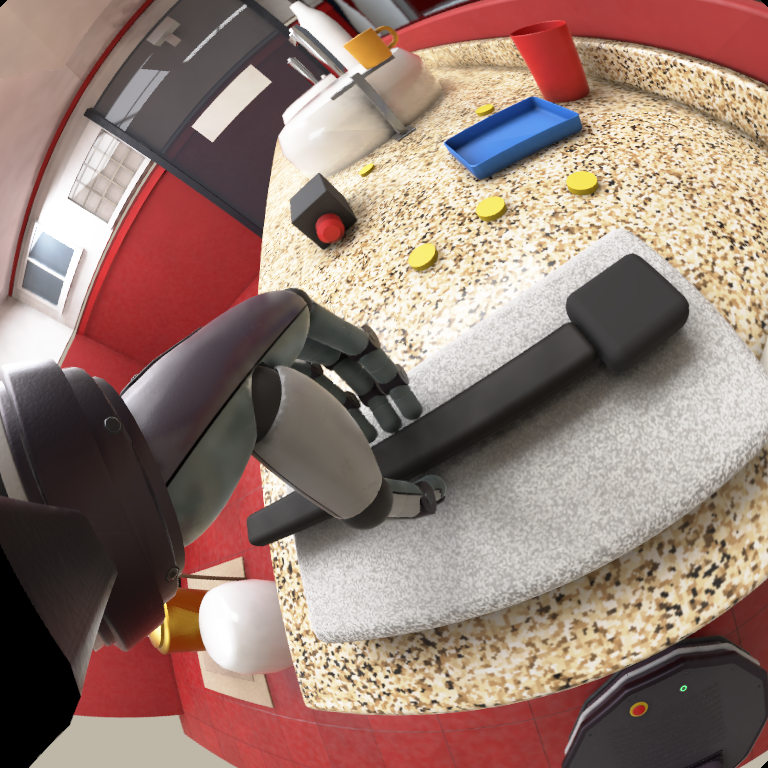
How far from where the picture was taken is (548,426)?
0.162 m

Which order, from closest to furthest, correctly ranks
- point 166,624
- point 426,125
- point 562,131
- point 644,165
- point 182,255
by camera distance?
1. point 644,165
2. point 562,131
3. point 426,125
4. point 166,624
5. point 182,255

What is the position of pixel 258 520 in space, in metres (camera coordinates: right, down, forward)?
(-0.099, 0.108, 0.228)

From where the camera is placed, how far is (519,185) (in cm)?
31.2

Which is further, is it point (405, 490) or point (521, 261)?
point (521, 261)

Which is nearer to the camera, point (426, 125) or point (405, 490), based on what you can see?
point (405, 490)

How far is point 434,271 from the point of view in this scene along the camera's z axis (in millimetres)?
341

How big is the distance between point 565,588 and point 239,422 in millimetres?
217

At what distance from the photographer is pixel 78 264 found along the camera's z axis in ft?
7.361

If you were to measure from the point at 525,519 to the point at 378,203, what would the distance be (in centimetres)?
50.4

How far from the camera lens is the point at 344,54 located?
116.2 cm

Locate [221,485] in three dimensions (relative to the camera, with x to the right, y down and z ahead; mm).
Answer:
(-36, 22, 63)

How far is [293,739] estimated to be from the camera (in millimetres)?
949

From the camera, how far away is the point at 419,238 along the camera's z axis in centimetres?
37.9

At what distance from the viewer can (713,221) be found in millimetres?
157

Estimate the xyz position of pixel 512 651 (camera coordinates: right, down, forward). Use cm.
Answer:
(8.9, 18.5, 15.8)

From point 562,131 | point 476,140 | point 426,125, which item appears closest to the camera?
point 562,131

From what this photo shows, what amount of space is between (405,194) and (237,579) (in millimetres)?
2037

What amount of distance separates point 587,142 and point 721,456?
39.3 cm

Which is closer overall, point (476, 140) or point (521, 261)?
point (521, 261)

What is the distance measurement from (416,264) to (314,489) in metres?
0.314

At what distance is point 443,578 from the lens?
16.2 cm

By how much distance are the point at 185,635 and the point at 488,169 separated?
2156 millimetres
